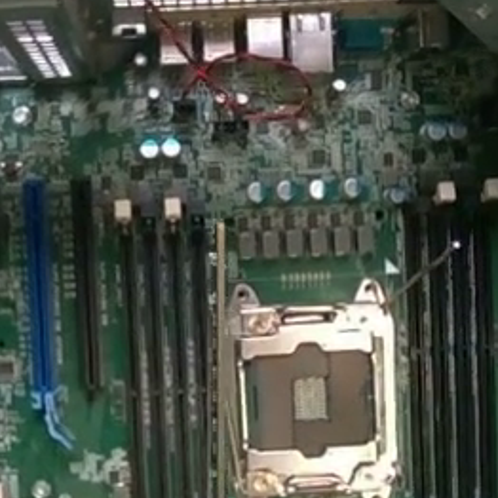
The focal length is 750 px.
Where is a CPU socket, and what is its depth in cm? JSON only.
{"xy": [312, 363], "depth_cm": 33.1}
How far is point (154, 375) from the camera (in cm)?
33.1
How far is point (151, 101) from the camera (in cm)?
32.9
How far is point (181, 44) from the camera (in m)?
0.314
